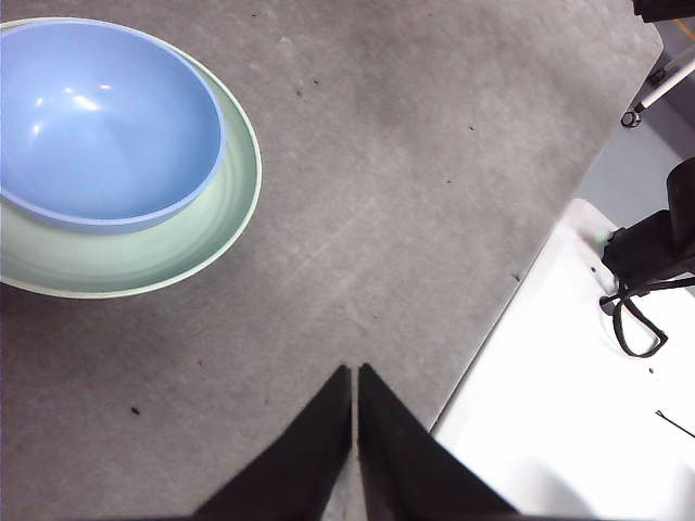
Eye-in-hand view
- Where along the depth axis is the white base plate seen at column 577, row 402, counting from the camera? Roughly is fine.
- Somewhere near 0.41 m.
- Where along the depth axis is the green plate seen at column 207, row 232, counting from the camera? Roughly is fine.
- Somewhere near 0.30 m.
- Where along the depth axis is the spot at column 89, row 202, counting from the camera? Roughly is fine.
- Somewhere near 0.29 m.
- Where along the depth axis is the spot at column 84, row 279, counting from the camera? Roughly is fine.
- Somewhere near 0.26 m.
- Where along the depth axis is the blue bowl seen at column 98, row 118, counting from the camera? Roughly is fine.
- Somewhere near 0.31 m.
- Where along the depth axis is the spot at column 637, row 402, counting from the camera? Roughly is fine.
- Somewhere near 0.44 m.
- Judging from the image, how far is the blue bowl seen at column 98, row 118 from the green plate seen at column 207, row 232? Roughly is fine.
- Somewhere around 0.10 m.
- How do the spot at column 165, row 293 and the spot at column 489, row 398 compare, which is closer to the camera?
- That's the spot at column 165, row 293.
